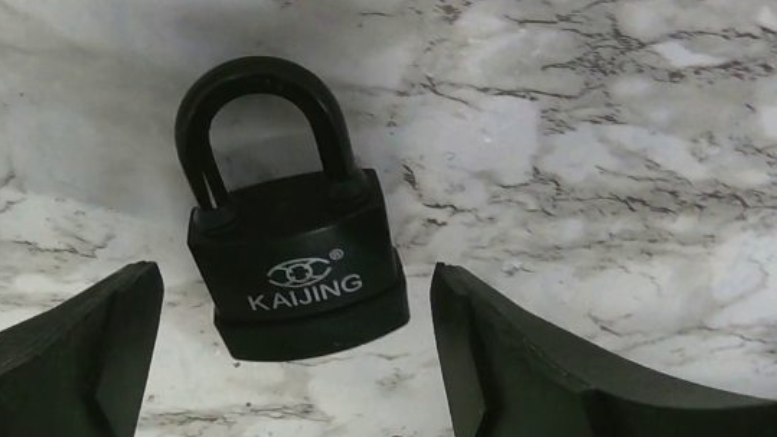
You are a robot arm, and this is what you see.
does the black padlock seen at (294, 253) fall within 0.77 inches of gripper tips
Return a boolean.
true
